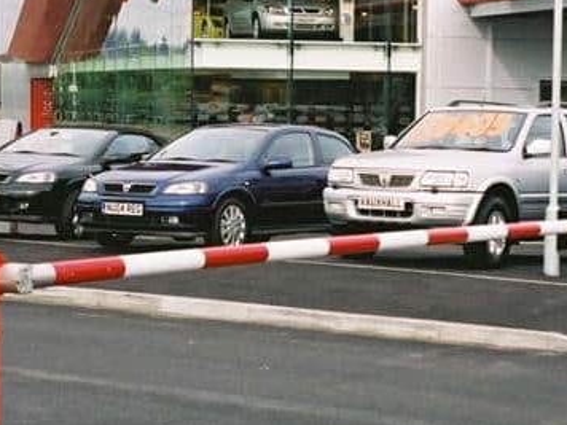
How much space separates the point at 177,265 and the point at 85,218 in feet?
37.0

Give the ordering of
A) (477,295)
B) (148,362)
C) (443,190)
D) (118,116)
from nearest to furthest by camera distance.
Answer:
(148,362)
(477,295)
(443,190)
(118,116)

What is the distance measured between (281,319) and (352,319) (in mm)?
656

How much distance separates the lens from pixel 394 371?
1036cm

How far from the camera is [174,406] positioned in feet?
29.4

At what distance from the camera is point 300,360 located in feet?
35.4

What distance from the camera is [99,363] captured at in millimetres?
10501

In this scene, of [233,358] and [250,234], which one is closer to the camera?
[233,358]

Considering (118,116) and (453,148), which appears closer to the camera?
(453,148)

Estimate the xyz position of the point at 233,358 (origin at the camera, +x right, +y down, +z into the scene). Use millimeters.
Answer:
(-342, 1004, 10821)

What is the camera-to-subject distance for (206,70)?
35.6 meters

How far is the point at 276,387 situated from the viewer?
965 cm

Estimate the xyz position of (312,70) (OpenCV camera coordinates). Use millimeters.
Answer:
(677, -3255, 36104)

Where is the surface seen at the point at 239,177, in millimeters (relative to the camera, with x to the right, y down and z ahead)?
(-509, -409, 18429)

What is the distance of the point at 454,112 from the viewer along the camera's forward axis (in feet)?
61.1

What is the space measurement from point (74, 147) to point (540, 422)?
44.3ft

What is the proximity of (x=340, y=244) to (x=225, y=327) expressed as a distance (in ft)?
12.2

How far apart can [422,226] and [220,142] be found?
3473 mm

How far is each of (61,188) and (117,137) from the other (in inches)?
63.1

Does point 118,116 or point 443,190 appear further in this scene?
point 118,116

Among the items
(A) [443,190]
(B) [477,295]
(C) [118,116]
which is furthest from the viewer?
(C) [118,116]

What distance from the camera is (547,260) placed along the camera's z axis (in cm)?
1610

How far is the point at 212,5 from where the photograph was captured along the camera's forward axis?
3580 centimetres
